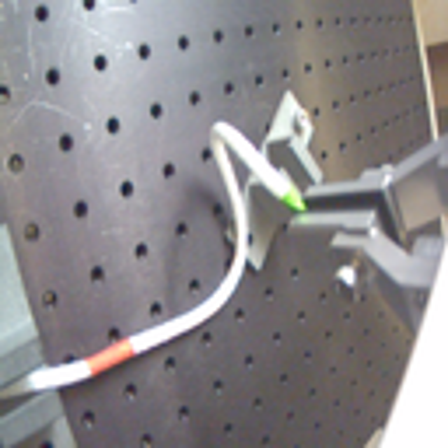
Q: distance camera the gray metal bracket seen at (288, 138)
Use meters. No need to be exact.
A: 0.21
